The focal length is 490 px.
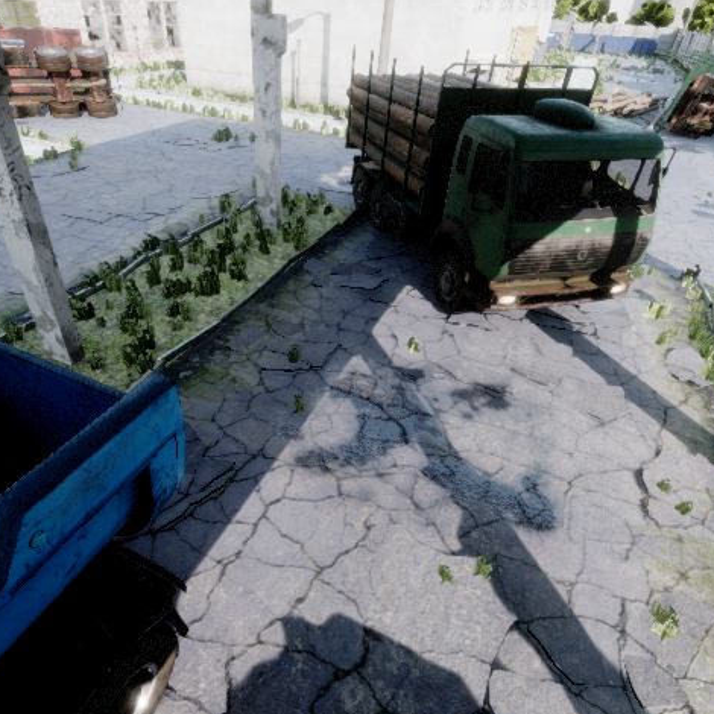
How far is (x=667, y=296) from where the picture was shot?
1194cm

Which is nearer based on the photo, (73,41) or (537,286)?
(537,286)

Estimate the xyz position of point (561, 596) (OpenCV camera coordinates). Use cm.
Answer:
(226, 268, 562)

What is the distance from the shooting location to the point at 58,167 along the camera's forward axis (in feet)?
53.2

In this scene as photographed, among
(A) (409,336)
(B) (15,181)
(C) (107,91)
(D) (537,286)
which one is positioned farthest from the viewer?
(C) (107,91)

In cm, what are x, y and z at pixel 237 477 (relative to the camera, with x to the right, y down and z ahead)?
(-162, 163, 644)

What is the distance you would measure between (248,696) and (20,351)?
367 cm

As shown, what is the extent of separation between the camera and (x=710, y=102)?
26.8m

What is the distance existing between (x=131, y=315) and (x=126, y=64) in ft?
123

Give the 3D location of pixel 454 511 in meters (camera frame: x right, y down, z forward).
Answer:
(1.24, 2.00, 6.39)

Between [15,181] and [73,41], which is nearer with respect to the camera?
[15,181]

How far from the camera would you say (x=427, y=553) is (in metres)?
5.78

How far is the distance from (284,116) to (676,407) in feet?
78.3

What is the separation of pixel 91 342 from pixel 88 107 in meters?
19.9

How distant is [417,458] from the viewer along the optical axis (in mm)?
7065

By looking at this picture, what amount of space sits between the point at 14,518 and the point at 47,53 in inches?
1023

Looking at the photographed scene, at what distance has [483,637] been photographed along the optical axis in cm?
508

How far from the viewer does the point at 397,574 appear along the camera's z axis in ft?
18.2

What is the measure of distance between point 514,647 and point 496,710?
2.29 feet

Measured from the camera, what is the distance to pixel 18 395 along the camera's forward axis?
3746 millimetres

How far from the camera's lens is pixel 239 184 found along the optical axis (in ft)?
53.3

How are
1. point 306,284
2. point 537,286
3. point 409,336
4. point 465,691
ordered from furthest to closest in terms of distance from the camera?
point 306,284
point 409,336
point 537,286
point 465,691

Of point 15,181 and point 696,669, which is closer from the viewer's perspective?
point 696,669
